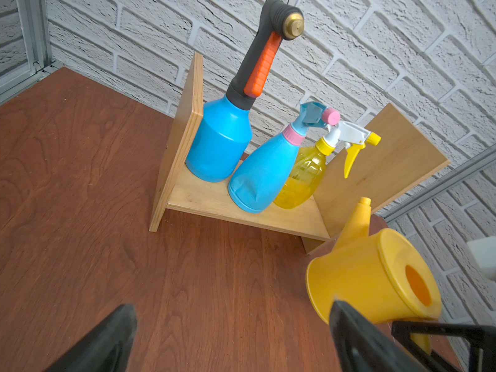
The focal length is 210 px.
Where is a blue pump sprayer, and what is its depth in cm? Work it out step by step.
Position in the image: (259, 179)
Edge pixels: (238, 205), (321, 104)
Size in the image = sqrt((321 - 238)^2 + (205 - 104)^2) = 131 px
True size: about 19.1 cm
Depth = focal length * true size / size in the image = 210 * 19.1 / 131 = 30.6 cm
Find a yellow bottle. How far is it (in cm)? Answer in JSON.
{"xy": [308, 169], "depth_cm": 37.0}
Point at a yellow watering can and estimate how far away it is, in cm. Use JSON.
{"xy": [374, 273], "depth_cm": 22.6}
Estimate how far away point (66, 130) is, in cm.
38.9
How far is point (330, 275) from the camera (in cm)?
27.0
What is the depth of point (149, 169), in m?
0.423
